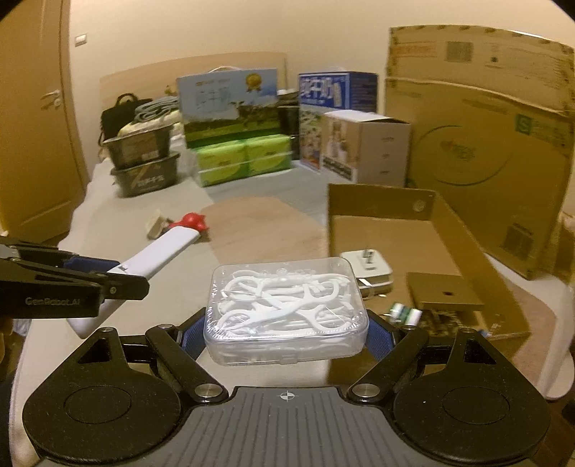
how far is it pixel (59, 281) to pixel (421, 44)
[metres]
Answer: Approximately 0.598m
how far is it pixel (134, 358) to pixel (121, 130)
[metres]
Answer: Approximately 1.349m
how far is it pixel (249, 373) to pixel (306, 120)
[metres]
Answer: Approximately 0.645m
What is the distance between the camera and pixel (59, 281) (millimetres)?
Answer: Approximately 102mm
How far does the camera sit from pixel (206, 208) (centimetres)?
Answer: Approximately 54.0cm
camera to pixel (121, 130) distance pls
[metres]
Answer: Approximately 1.032m
